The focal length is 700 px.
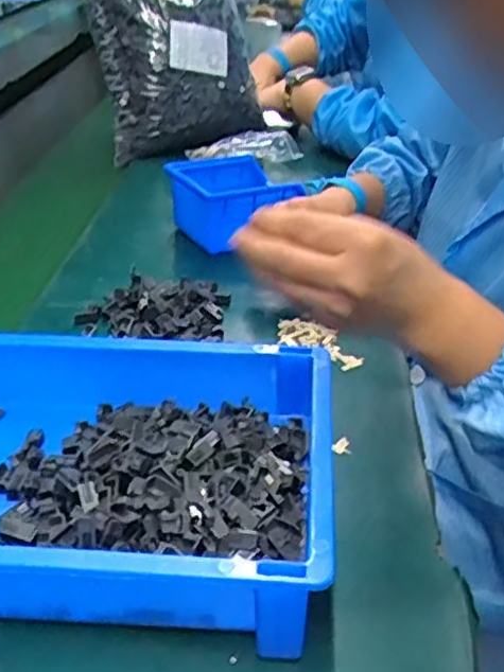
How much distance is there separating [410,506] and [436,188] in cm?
41.2

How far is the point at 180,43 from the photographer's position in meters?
1.021

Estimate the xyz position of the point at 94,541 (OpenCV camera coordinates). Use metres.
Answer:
(-0.089, 0.117, 0.397)

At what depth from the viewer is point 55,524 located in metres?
0.420

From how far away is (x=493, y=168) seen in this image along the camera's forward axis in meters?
0.640

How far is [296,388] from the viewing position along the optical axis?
504mm

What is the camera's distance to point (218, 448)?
0.451 m

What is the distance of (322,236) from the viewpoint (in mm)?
386

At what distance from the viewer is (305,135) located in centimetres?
121.5

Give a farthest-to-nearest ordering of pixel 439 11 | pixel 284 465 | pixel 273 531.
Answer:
pixel 439 11 > pixel 284 465 > pixel 273 531

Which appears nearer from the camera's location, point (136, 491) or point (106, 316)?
point (136, 491)

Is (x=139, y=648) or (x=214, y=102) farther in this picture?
(x=214, y=102)

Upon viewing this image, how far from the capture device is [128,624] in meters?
0.373

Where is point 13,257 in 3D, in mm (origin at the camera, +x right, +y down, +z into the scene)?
(-262, -86, 796)

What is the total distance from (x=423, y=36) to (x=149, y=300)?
34.5cm

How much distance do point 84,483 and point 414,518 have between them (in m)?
0.212

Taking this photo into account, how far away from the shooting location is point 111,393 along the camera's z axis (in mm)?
525

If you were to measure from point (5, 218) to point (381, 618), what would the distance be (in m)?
0.687

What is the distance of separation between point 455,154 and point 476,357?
0.360 meters

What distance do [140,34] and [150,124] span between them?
119mm

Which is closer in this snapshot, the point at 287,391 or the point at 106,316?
the point at 287,391

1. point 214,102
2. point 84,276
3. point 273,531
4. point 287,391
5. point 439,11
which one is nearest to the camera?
point 273,531

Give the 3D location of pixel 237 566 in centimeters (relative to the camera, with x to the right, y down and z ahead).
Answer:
(-0.7, 11.1, 33.2)
